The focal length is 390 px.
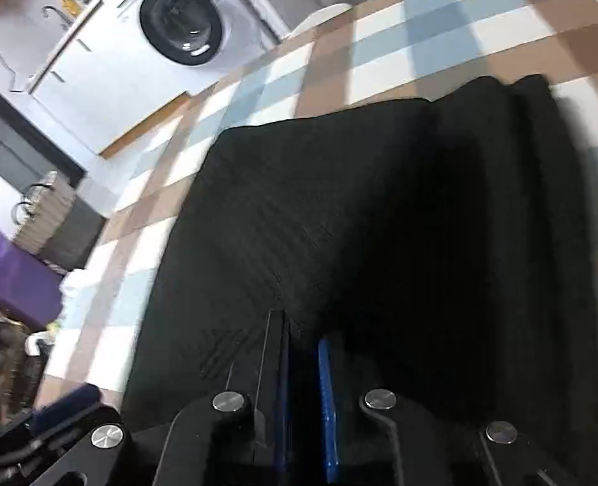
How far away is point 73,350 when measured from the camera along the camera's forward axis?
0.41 metres

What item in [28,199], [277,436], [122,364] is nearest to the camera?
[277,436]

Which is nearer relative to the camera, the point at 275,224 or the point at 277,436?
the point at 277,436

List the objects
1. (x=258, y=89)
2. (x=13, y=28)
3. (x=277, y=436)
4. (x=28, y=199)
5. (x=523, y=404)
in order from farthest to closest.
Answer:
1. (x=13, y=28)
2. (x=28, y=199)
3. (x=258, y=89)
4. (x=523, y=404)
5. (x=277, y=436)

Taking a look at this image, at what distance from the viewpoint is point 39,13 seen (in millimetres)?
2121

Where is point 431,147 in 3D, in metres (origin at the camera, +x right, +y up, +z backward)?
(0.058, 0.042, -0.161)

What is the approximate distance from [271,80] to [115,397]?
400 mm

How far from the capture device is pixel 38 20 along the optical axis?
2160mm

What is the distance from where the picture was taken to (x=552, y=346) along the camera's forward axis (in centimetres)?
12.3

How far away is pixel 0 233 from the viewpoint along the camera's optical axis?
51.63 inches

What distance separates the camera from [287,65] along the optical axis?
458 mm

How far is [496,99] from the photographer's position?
0.19m

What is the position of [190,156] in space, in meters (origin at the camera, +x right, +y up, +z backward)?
(-0.137, 0.108, -0.472)

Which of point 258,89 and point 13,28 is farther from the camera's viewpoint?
point 13,28

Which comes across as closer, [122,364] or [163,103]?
[122,364]

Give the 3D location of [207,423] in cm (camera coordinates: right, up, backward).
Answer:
(-1.8, -3.6, -7.0)

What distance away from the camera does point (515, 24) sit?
266 millimetres

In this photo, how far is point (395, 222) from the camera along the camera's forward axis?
0.473 feet

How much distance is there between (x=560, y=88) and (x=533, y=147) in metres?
0.08

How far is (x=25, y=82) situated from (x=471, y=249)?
3.21 m

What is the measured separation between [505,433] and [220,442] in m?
0.06

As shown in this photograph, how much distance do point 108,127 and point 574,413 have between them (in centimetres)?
295.2

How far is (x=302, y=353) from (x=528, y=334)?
0.281 ft
